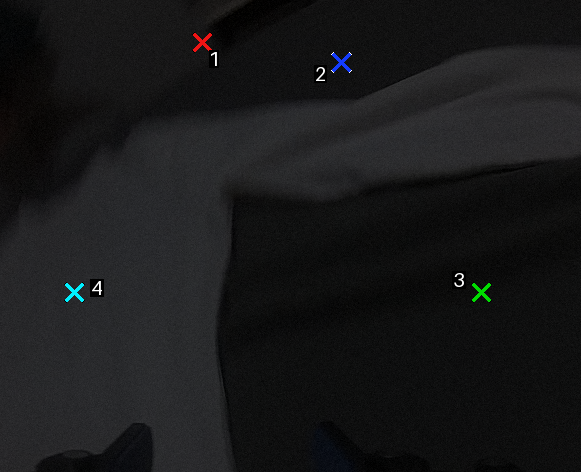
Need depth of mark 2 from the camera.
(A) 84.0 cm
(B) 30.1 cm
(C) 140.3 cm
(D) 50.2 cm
(D) 50.2 cm
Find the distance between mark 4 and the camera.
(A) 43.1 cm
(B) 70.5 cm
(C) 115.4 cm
(A) 43.1 cm
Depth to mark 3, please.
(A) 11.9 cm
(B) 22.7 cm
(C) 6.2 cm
(B) 22.7 cm
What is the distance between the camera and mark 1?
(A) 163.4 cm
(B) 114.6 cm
(A) 163.4 cm
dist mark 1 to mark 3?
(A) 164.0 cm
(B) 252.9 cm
(A) 164.0 cm
